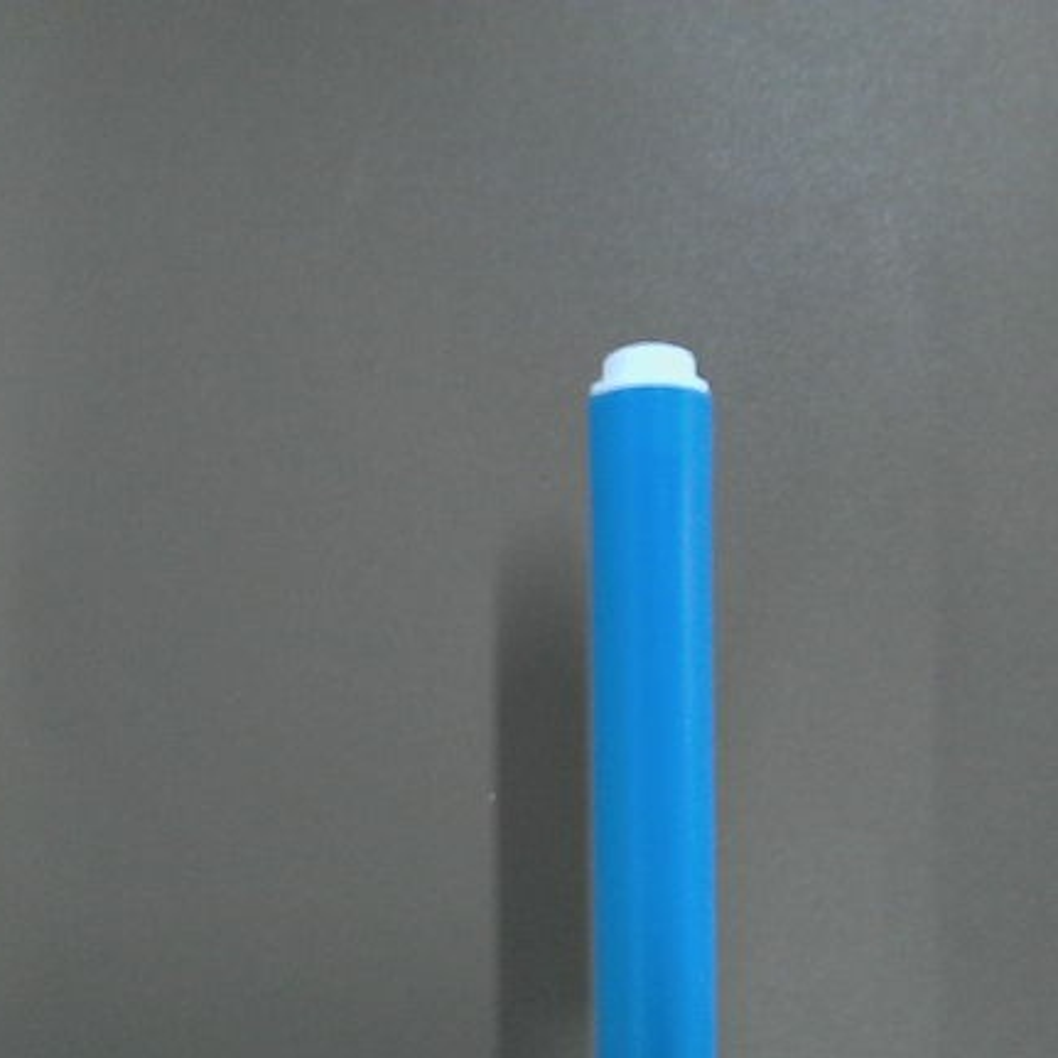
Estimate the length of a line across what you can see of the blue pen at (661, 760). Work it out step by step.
Physical span ≈ 1.4 cm
Edges: (595, 761), (713, 760)
Apparent span = sqrt((713 - 595)^2 + (761 - 760)^2) = 118 px
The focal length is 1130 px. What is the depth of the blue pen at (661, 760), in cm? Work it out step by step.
Depth = focal length * physical span / apparent span = 1130 * 1.4 / 118 = 13.4 cm
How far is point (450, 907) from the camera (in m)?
0.193
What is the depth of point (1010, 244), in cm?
19.4
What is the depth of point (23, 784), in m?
0.193
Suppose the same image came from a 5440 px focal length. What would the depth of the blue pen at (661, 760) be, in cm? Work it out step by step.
Depth = focal length * physical span / apparent span = 5440 * 1.4 / 118 = 64.5 cm
